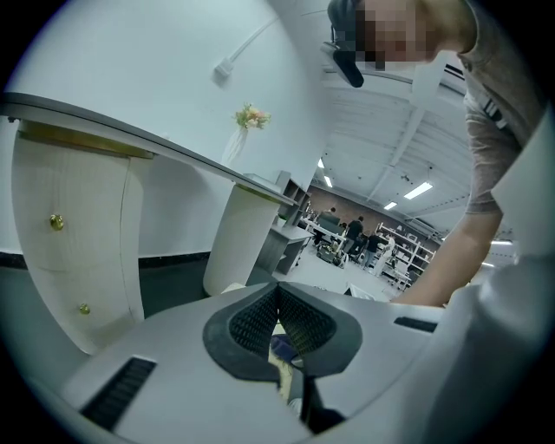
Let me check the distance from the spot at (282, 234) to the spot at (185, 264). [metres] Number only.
0.89

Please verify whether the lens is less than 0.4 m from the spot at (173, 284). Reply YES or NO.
NO.

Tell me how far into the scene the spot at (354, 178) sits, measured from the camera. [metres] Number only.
4.19

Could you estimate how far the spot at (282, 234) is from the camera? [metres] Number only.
1.29

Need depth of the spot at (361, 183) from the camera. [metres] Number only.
4.30

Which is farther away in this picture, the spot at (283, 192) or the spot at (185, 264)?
spot at (283, 192)

